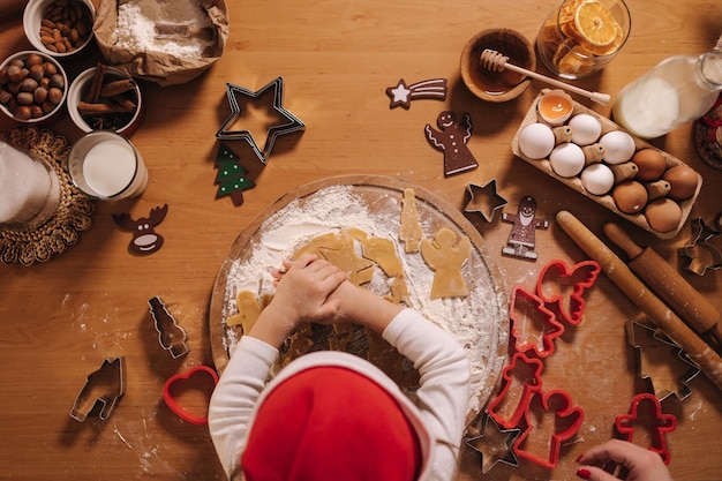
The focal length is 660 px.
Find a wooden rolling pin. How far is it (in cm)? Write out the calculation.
Position in the image: (668, 284)
Opposite edges: (604, 224), (721, 336)
Size in the image = √((721 - 604)² + (336 - 224)²) = 162 px
Physical size ≈ 19.7 cm
Depth = focal length × physical size / size in the image = 660 × 19.7 / 162 = 80.3 cm
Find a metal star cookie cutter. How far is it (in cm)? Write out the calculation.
Position in the image: (272, 129)
Opposite edges: (226, 119), (300, 119)
Size in the image = 300 - 226 = 74 px
Physical size ≈ 9.4 cm
Depth = focal length × physical size / size in the image = 660 × 9.4 / 74 = 83.8 cm
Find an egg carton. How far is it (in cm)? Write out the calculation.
Position in the image: (608, 196)
Opposite edges: (523, 122), (689, 215)
Size in the image = √((689 - 523)² + (215 - 122)²) = 190 px
Physical size ≈ 23.1 cm
Depth = focal length × physical size / size in the image = 660 × 23.1 / 190 = 80.2 cm
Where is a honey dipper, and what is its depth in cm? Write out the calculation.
Position in the image: (503, 62)
Opposite edges: (480, 57), (608, 100)
Size in the image = √((608 - 480)² + (100 - 57)²) = 135 px
Physical size ≈ 16.8 cm
Depth = focal length × physical size / size in the image = 660 × 16.8 / 135 = 82.1 cm
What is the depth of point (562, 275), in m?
0.831
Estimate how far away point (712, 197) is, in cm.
84.0
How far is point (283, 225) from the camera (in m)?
0.818
